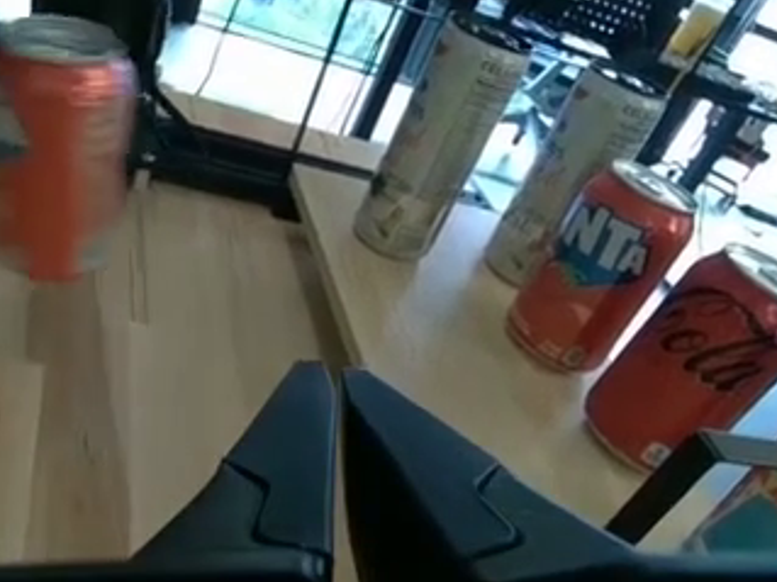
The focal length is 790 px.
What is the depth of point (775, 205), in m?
4.013
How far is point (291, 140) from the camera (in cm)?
75.7
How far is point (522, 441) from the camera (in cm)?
41.7
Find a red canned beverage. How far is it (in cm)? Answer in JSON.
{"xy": [727, 334], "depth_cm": 37.6}
